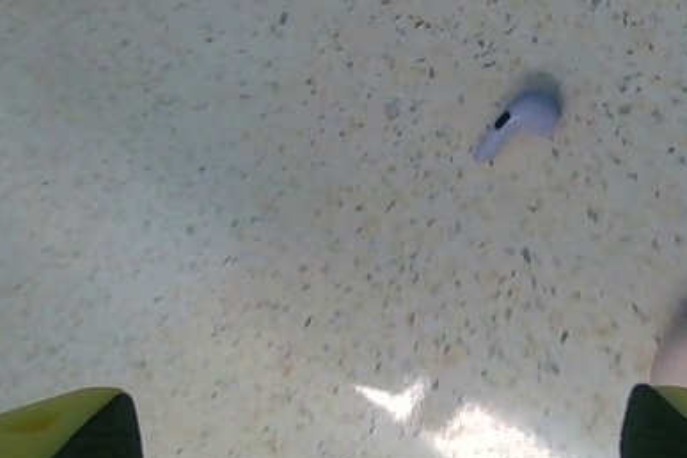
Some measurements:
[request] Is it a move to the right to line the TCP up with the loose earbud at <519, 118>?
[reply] yes
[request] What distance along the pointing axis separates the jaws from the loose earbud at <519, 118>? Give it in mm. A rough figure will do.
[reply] approx. 140mm
